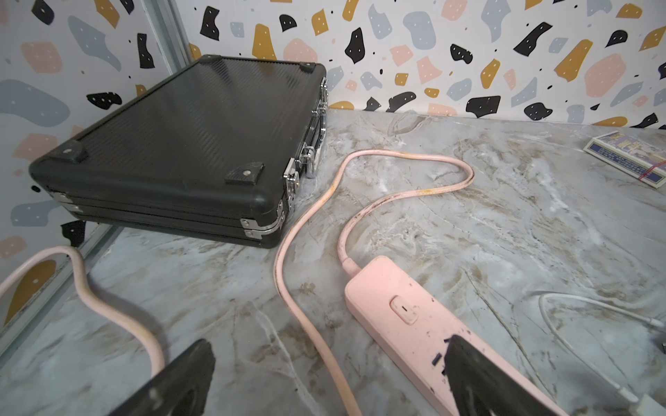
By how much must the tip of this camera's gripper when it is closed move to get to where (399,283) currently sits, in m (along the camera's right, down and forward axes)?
(0.049, -0.007, 0.068)

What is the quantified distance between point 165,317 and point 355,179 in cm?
22.0

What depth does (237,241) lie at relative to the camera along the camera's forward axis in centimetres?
20.4

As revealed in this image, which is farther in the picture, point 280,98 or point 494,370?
point 280,98

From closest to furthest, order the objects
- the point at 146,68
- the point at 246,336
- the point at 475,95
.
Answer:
the point at 246,336
the point at 146,68
the point at 475,95

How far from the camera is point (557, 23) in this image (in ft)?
1.111

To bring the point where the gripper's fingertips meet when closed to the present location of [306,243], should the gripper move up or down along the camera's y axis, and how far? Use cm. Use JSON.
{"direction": "up", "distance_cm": 2.6}

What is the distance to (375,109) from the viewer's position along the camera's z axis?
43.3 centimetres

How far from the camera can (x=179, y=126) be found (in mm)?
230

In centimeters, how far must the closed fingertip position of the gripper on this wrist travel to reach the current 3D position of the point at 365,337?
8.6

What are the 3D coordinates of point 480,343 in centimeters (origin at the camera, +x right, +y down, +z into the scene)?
(9.1, 7.1, 13.9)

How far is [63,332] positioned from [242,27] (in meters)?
0.412

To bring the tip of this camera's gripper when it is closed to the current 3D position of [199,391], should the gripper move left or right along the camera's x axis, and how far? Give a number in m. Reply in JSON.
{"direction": "left", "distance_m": 0.047}

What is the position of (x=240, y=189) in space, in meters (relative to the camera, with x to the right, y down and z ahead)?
(-0.067, -0.018, 0.175)

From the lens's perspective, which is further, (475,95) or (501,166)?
(475,95)

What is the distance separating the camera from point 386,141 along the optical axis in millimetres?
342

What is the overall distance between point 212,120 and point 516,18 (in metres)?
0.441

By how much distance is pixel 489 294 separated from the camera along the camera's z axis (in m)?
0.194

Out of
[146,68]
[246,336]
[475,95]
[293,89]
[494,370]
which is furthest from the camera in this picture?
[475,95]

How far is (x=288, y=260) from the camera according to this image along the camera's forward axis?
0.209 metres

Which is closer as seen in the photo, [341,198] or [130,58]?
[341,198]

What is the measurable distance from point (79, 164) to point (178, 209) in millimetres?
90

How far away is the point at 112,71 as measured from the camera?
0.299 m

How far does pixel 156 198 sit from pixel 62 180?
77mm

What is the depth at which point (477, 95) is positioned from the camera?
0.408 metres

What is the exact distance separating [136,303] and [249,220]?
10.8 cm

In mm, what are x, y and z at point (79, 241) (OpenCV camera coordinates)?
(-247, 23, 231)
